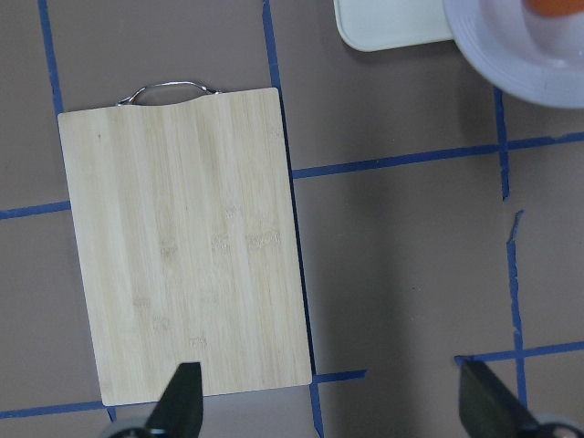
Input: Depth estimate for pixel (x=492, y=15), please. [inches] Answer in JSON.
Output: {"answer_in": 13.6}
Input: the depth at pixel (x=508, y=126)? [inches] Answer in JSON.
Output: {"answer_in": 18.3}
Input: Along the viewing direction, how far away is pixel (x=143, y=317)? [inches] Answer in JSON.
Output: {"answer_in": 18.7}
